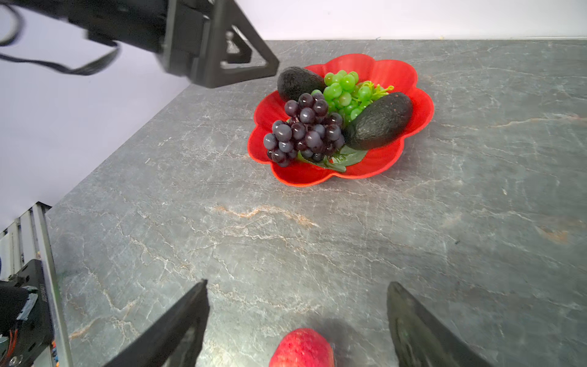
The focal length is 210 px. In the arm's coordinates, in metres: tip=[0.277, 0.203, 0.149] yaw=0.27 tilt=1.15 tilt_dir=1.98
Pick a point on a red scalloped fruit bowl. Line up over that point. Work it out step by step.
Red scalloped fruit bowl: pixel (394, 73)
Where the gripper would land: (338, 320)
Gap right in the image ≈ 0.128 m
Gap up in the image ≈ 0.278 m
Image right, in the arm's axes = (cos(yaw), sin(yaw)) = (cos(0.27), sin(0.27)) = (0.964, 0.267)
Image up, in the arm's axes = (-sin(yaw), cos(yaw)) = (-0.267, 0.964)
Move = gap right × image right + gap up × image up = 0.128 × (0.964, 0.267) + 0.278 × (-0.267, 0.964) = (0.049, 0.302) m
Goal = tip + move = (0.277, 0.203) + (0.049, 0.302) = (0.326, 0.505) m
Distance to move = √(0.049² + 0.302²) = 0.306 m
Lined up already (within 0.02 m)? 0.306 ≥ 0.02, so no
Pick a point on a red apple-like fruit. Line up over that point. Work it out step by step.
Red apple-like fruit: pixel (304, 349)
Where the gripper would land: (338, 320)
Gap right in the image ≈ -0.021 m
Gap up in the image ≈ -0.020 m
Image right, in the arm's axes = (cos(yaw), sin(yaw)) = (cos(0.27), sin(0.27)) = (0.964, 0.267)
Image up, in the arm's axes = (-sin(yaw), cos(yaw)) = (-0.267, 0.964)
Move = gap right × image right + gap up × image up = -0.021 × (0.964, 0.267) + (-0.020) × (-0.267, 0.964) = (-0.015, -0.025) m
Goal = tip + move = (0.277, 0.203) + (-0.015, -0.025) = (0.262, 0.178) m
Distance to move = √((-0.015)² + (-0.025)²) = 0.029 m
Lined up already (within 0.02 m)? 0.029 ≥ 0.02, so no
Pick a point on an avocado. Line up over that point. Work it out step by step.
Avocado: pixel (378, 126)
Where the gripper would land: (338, 320)
Gap right in the image ≈ 0.080 m
Gap up in the image ≈ 0.179 m
Image right, in the arm's axes = (cos(yaw), sin(yaw)) = (cos(0.27), sin(0.27)) = (0.964, 0.267)
Image up, in the arm's axes = (-sin(yaw), cos(yaw)) = (-0.267, 0.964)
Move = gap right × image right + gap up × image up = 0.080 × (0.964, 0.267) + 0.179 × (-0.267, 0.964) = (0.029, 0.194) m
Goal = tip + move = (0.277, 0.203) + (0.029, 0.194) = (0.306, 0.397) m
Distance to move = √(0.029² + 0.194²) = 0.196 m
Lined up already (within 0.02 m)? 0.196 ≥ 0.02, so no
